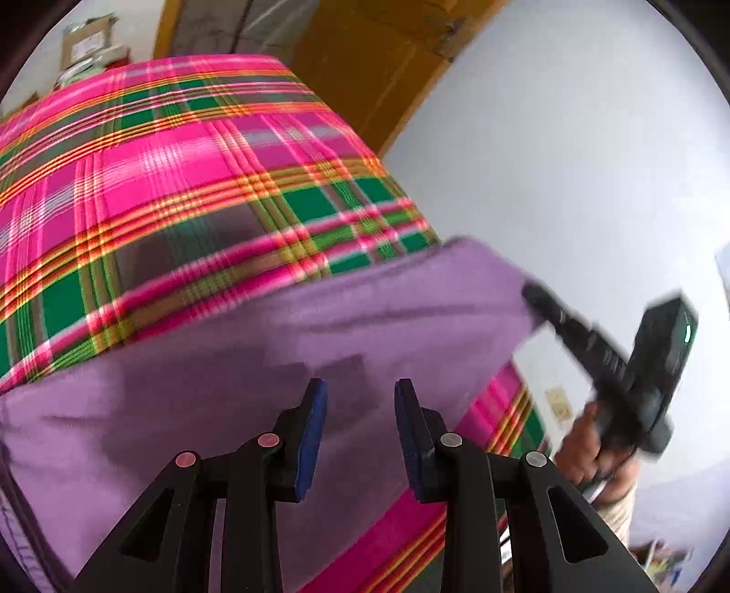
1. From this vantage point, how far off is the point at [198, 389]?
I'd estimate 11.8 centimetres.
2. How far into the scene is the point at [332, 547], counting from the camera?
11.3 centimetres.
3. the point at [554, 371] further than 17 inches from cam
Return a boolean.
True
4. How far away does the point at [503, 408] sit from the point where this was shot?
Looks like 21.6 centimetres.
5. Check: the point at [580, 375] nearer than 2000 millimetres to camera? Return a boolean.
True
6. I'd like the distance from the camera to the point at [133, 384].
About 10.1 centimetres from the camera.
